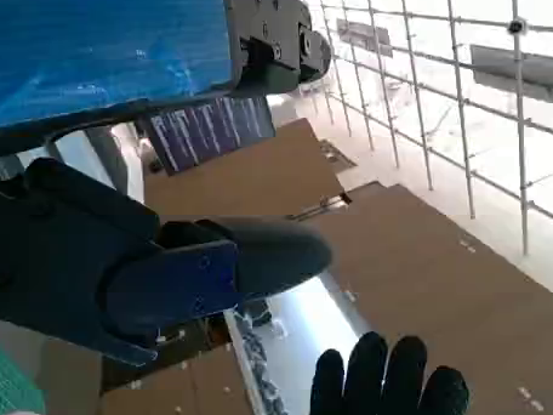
The z-distance from the camera to the spot at pixel (345, 335) is 2.72 meters.
The spot at pixel (221, 205) lies at roughly 3.36 meters from the camera.
From where the picture was taken, the spot at pixel (239, 199) is about 3.36 meters away.
